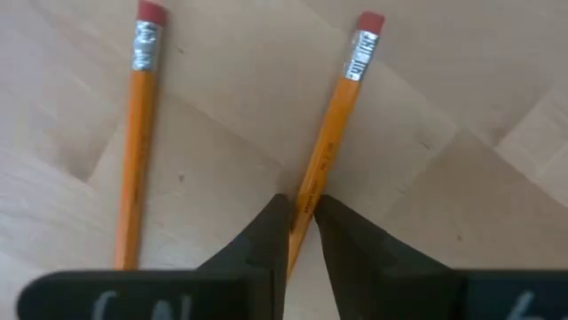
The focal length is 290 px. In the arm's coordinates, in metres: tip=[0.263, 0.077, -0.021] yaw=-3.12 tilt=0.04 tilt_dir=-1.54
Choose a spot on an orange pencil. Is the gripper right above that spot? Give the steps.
Orange pencil: at (371, 20)
Where the gripper would land: (311, 209)
Offset right in the picture ~ 0.012 m
Offset up in the picture ~ 0.063 m
Picture right, in the arm's axes = (cos(yaw), sin(yaw)) = (cos(-3.12), sin(-3.12)) = (-1.000, -0.022)
Picture up, in the arm's axes = (-sin(yaw), cos(yaw)) = (0.022, -1.000)
Move = offset right * picture right + offset up * picture up = 0.012 * (-1.000, -0.022) + 0.063 * (0.022, -1.000) = (-0.011, -0.063) m
New position = tip + move = (0.263, 0.077) + (-0.011, -0.063) = (0.252, 0.014) m
Length of the move = sqrt((-0.011)**2 + (-0.063)**2) = 0.064 m
Lined up (within 0.02 m)? 0.064 >= 0.02, so no
